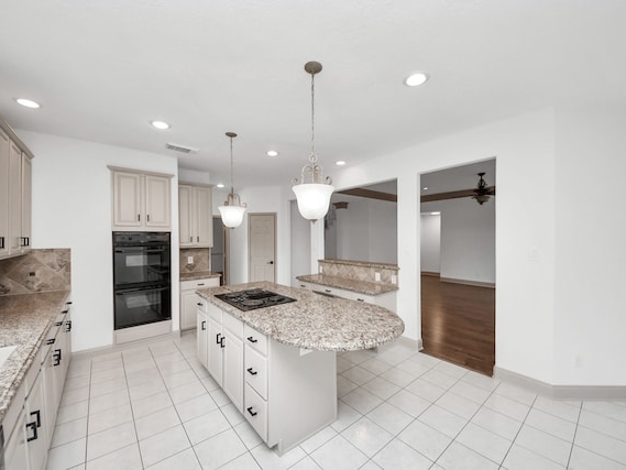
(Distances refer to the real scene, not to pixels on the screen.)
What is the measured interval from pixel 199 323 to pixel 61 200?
215 centimetres

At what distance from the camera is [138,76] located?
1934 millimetres

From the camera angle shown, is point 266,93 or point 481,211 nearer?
point 266,93

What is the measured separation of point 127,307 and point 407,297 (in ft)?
11.9

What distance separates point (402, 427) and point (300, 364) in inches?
38.3

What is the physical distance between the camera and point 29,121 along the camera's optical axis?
2.71 m

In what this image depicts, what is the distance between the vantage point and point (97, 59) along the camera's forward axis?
1753 mm

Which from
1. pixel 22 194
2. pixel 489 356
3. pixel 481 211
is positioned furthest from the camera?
pixel 481 211

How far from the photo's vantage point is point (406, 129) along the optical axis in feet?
9.60

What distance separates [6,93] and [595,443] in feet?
16.8

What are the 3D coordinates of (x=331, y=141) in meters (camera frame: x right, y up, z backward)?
(0.23, 1.14, -3.28)

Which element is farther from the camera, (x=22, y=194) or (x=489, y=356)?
(x=489, y=356)

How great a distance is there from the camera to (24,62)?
1.77 m

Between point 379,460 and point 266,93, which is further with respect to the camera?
point 266,93

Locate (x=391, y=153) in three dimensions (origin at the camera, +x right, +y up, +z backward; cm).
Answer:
(109, 114, -376)

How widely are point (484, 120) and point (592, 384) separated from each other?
8.55ft

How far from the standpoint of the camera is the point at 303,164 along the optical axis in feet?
14.0

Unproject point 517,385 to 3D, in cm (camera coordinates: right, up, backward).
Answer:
(198, -146, -260)

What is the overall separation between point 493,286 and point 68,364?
8371mm

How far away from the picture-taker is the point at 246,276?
615 centimetres

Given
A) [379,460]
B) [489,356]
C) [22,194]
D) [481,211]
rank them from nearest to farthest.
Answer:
1. [379,460]
2. [22,194]
3. [489,356]
4. [481,211]

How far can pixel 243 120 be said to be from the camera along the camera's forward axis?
106 inches

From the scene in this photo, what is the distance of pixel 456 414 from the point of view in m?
2.22
